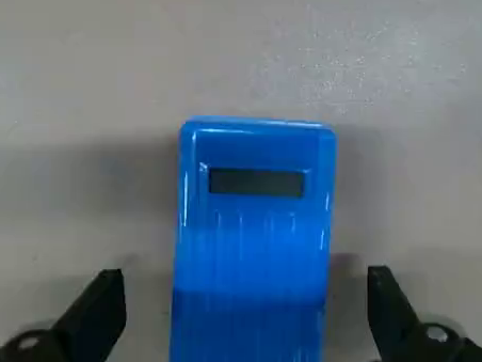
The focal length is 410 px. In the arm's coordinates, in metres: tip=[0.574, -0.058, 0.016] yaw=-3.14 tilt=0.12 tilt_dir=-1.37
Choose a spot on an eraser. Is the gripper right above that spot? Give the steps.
Eraser: at (254, 252)
Spot straight below the gripper: (249, 270)
Gap right in the image ≈ 0.004 m
Gap up in the image ≈ 0.014 m
Image right, in the arm's axes = (cos(yaw), sin(yaw)) = (cos(-3.14), sin(-3.14)) = (-1.000, -0.002)
Image up, in the arm's axes = (-sin(yaw), cos(yaw)) = (0.002, -1.000)
Move = gap right * image right + gap up * image up = 0.004 * (-1.000, -0.002) + 0.014 * (0.002, -1.000) = (-0.004, -0.014) m
New position = tip + move = (0.574, -0.058) + (-0.004, -0.014) = (0.570, -0.072) m
Distance to move = sqrt((-0.004)^2 + (-0.014)^2) = 0.015 m
Lined up (within 0.02 m)? 0.015 < 0.02, so yes
